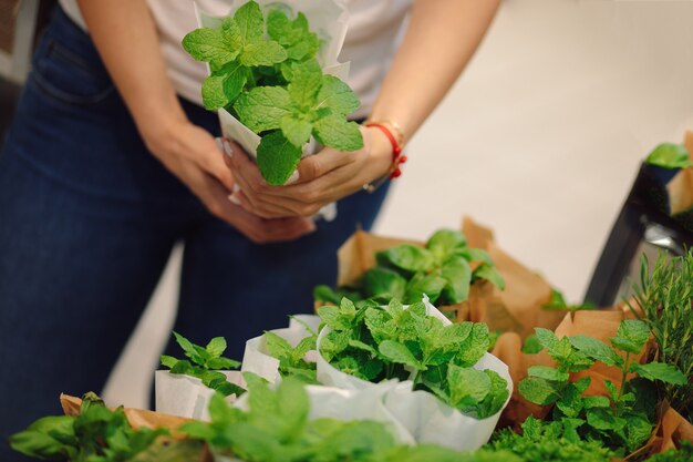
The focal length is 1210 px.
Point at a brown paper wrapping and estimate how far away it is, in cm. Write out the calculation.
Location: (482, 293)
Edge pixels: (342, 246), (564, 312)
Apparent size = √((564 - 342)² + (312 - 246)²) = 232 px
Real size ≈ 25.0 cm
Depth = focal length · real size / apparent size = 1210 · 25.0 / 232 = 130.4 cm
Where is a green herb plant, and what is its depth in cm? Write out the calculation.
Location: (422, 274)
Edge pixels: (313, 294), (490, 260)
Apparent size = √((490 - 313)² + (294 - 260)²) = 180 px
Real size ≈ 19.0 cm
Depth = focal length · real size / apparent size = 1210 · 19.0 / 180 = 127.7 cm
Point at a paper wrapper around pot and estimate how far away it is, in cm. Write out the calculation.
Location: (424, 403)
Edge pixels: (318, 366), (495, 425)
Apparent size = √((495 - 318)² + (425 - 366)²) = 187 px
Real size ≈ 15.5 cm
Depth = focal length · real size / apparent size = 1210 · 15.5 / 187 = 100.3 cm
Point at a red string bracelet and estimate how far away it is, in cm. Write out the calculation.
Location: (394, 149)
Edge pixels: (381, 123), (401, 175)
Apparent size = √((401 - 381)² + (175 - 123)²) = 56 px
Real size ≈ 6.3 cm
Depth = focal length · real size / apparent size = 1210 · 6.3 / 56 = 136.1 cm
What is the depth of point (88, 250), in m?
1.480
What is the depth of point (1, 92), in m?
1.718
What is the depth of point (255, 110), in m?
1.080
